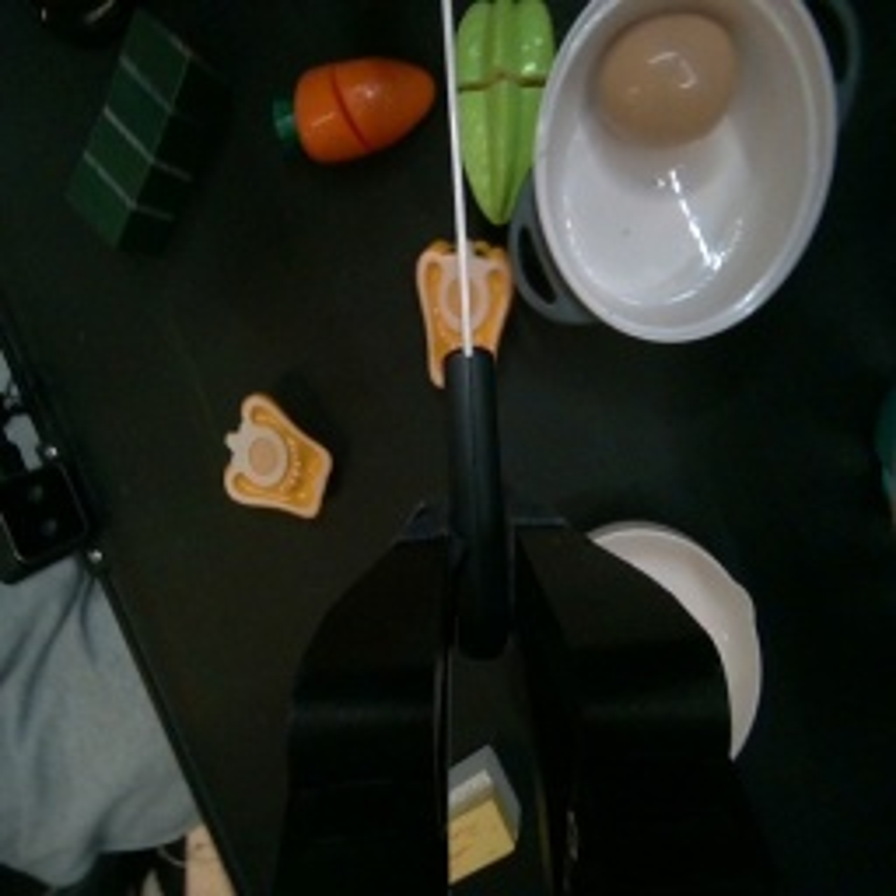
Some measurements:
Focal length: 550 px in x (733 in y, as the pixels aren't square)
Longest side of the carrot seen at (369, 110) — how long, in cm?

Somewhere around 7.0 centimeters.

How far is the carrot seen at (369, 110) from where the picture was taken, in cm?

Looks like 27.1 centimeters.

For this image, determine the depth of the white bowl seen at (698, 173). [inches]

The white bowl seen at (698, 173) sits about 10.7 inches away.

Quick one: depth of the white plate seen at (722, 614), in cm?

26.7 centimeters from the camera.

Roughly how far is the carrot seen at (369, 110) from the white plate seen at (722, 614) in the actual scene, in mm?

Estimated: 254 millimeters.

